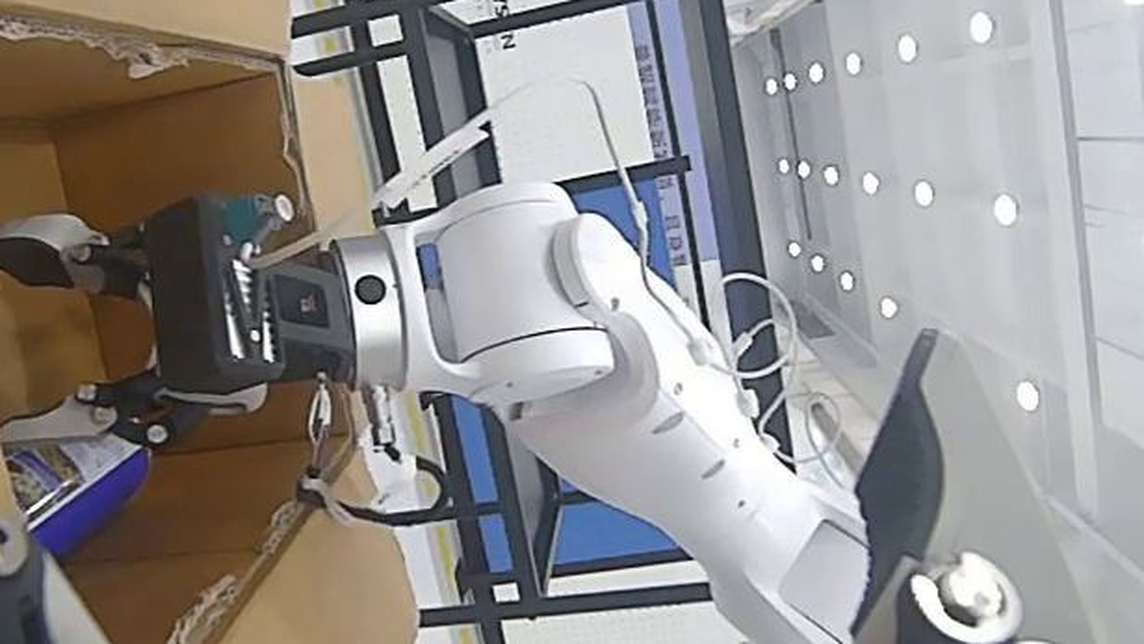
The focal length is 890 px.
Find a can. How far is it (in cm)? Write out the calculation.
Location: (78, 492)
Edge pixels: (77, 439), (85, 543)
Size in the image = √((85 − 77)² + (543 − 439)²) = 104 px
Actual size ≈ 4.8 cm
Depth = focal length × actual size / size in the image = 890 × 4.8 / 104 = 41.1 cm
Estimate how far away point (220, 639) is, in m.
0.34
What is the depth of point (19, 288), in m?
0.49
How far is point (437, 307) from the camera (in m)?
0.42
